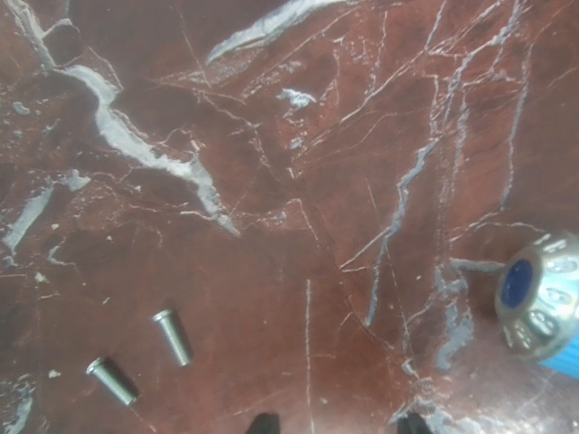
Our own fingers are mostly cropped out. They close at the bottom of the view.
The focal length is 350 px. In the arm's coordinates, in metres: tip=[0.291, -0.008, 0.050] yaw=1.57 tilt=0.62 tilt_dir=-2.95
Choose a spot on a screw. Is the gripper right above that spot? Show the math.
Screw: pixel (97, 369)
Where the gripper would land: (352, 388)
Error right in the image ≈ -0.109 m
Error up in the image ≈ 0.002 m
Image right, in the arm's axes = (cos(yaw), sin(yaw)) = (cos(1.57), sin(1.57)) = (0.001, 1.000)
Image up, in the arm's axes = (-sin(yaw), cos(yaw)) = (-1.000, 0.001)
Move = error right * image right + error up * image up = -0.109 * (0.001, 1.000) + 0.002 * (-1.000, 0.001) = (-0.002, -0.109) m
Target = tip + move = (0.291, -0.008) + (-0.002, -0.109) = (0.289, -0.117) m
Length of the move = sqrt((-0.002)^2 + (-0.109)^2) = 0.109 m
Lined up (within 0.02 m)? 0.109 >= 0.02, so no
